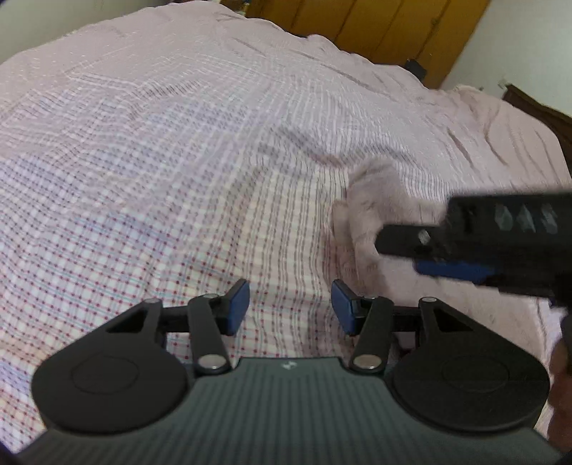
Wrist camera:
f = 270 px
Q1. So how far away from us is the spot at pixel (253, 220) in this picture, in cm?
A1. Looks like 20.3 cm.

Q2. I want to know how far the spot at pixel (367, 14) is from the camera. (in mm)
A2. It's roughly 1699 mm from the lens.

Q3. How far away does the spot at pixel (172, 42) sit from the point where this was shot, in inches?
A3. Looks like 15.6 in.

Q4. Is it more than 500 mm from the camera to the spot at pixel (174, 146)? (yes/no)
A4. no

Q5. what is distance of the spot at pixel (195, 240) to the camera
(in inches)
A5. The spot at pixel (195, 240) sits about 6.8 in away.

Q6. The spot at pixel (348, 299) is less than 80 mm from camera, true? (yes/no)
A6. no

